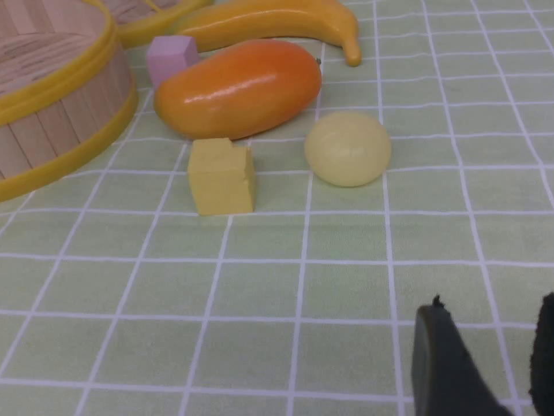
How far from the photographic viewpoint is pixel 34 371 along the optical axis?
26.4 cm

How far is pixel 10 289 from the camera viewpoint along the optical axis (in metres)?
0.306

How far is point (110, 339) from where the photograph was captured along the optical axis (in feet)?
0.893

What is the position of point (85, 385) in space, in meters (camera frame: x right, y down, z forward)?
(-0.092, 0.086, 0.254)

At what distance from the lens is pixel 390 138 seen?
0.335 m

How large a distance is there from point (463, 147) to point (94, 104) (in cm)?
26.2

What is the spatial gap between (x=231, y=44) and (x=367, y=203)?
0.256 metres

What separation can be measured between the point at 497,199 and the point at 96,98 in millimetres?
282

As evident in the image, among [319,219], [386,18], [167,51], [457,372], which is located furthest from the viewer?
[386,18]

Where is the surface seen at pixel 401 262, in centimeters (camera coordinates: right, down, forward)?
(6.9, 3.0, 28.7)

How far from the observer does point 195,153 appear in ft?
1.064

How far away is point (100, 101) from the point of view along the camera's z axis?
389 millimetres

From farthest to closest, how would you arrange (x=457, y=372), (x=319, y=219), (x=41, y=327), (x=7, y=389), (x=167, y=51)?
(x=167, y=51) → (x=319, y=219) → (x=41, y=327) → (x=7, y=389) → (x=457, y=372)

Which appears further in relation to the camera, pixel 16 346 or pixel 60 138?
pixel 60 138

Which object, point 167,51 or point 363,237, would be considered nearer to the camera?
point 363,237

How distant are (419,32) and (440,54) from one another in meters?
0.047

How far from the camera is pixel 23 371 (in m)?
0.264

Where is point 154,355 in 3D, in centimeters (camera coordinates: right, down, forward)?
(-6.1, 7.3, 26.2)

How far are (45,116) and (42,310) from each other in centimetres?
13.5

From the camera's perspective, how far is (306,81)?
376mm

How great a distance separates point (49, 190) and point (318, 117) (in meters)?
0.202

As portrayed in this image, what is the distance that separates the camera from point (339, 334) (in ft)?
0.843

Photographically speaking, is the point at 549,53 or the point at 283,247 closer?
the point at 283,247
